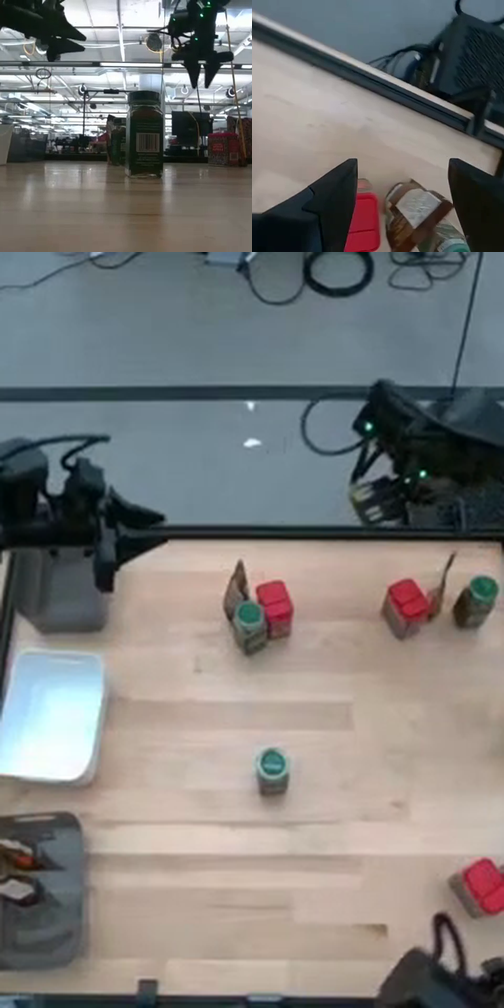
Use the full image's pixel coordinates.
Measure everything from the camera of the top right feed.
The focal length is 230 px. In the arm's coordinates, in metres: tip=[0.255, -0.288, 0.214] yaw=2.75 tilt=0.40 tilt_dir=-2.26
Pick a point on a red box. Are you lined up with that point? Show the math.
Red box: pixel (360, 224)
Where the gripper would land: (369, 143)
Error right in the image ≈ -0.016 m
Error up in the image ≈ -0.084 m
Image right, in the arm's axes = (cos(yaw), sin(yaw)) = (cos(2.75), sin(2.75)) = (-0.924, 0.382)
Image up, in the arm's axes = (-sin(yaw), cos(yaw)) = (-0.382, -0.924)
Move = error right × image right + error up × image up = -0.016 × (-0.924, 0.382) + (-0.084) × (-0.382, -0.924) = (0.047, 0.072) m
Goal = tip + move = (0.255, -0.288) + (0.047, 0.072) = (0.302, -0.216) m
Distance to move = √(0.047² + 0.072²) = 0.086 m
Lined up (within 0.02 m)? 0.086 ≥ 0.02, so no
